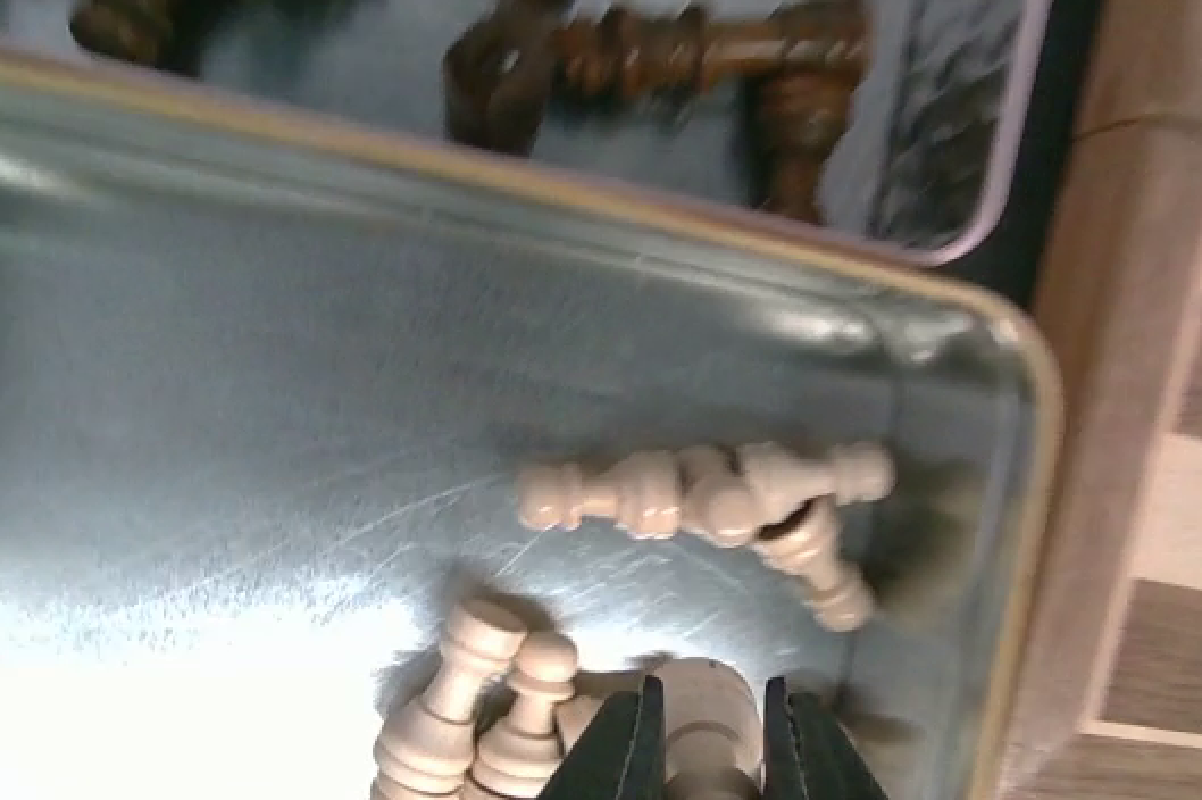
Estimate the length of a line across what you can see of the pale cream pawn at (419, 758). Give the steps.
True size ≈ 1.6 cm
Edges: (379, 741), (462, 777)
Size in pixels = √((462 - 379)² + (777 - 741)²) = 90 px
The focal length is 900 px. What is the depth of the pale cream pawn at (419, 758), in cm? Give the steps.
Depth = focal length × true size / size in pixels = 900 × 1.6 / 90 = 16.0 cm
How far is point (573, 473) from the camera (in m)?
0.156
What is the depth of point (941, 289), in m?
0.126
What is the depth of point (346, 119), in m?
0.155
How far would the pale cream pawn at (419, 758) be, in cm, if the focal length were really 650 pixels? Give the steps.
Depth = focal length × true size / size in pixels = 650 × 1.6 / 90 = 11.6 cm
